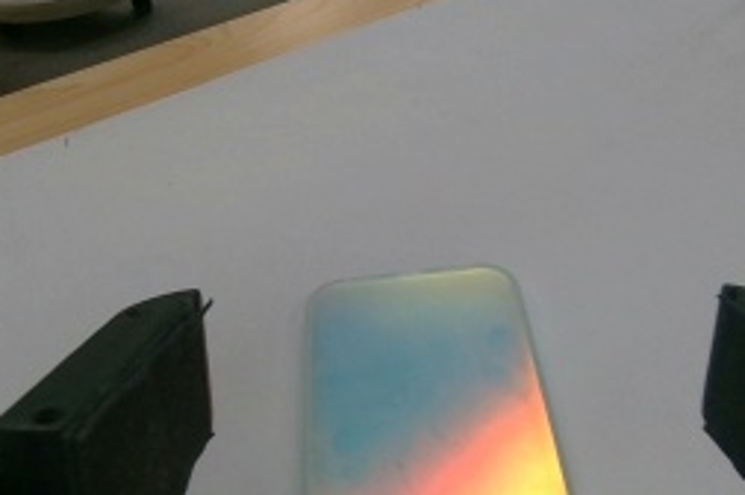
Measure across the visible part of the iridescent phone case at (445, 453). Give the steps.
Physical size ≈ 7.5 cm
Edge pixels: (307, 453), (555, 453)
Size in the image = 555 − 307 = 248 px
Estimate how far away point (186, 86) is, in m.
0.373
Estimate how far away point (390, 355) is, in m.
0.219
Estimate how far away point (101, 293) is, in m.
0.244
